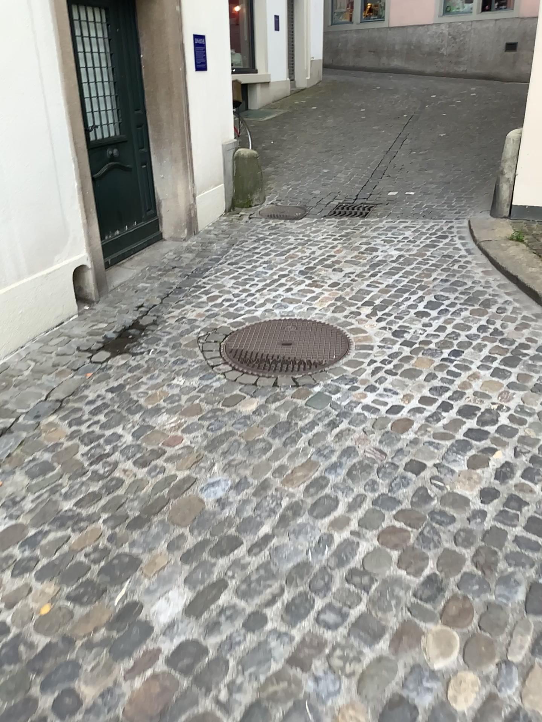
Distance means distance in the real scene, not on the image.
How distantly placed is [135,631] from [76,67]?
379 cm

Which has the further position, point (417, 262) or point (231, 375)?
point (417, 262)

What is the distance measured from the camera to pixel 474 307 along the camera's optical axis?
12.0ft

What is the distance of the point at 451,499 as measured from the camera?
2111mm

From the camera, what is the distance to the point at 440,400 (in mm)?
2711

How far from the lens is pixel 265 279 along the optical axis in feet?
14.0

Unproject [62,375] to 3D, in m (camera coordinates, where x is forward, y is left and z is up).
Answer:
(3.08, 1.07, -0.11)

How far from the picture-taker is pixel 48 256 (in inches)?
138

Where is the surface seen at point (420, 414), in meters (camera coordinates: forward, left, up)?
(2.61, -0.66, -0.27)

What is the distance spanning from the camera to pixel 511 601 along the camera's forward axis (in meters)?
1.71

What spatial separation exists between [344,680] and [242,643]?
11.3 inches

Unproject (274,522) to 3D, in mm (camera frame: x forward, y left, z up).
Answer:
(2051, -14, -577)

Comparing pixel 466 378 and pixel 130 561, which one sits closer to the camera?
pixel 130 561

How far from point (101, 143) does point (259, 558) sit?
357cm

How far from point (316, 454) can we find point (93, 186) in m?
2.98

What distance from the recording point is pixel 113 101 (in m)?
4.44

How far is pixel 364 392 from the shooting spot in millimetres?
2814

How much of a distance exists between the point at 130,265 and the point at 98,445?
7.90 ft

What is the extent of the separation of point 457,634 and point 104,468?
141 cm

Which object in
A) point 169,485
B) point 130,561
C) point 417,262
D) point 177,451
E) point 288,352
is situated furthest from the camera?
point 417,262

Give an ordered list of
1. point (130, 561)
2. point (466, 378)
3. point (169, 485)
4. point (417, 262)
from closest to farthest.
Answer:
point (130, 561), point (169, 485), point (466, 378), point (417, 262)

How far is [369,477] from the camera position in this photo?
7.38ft
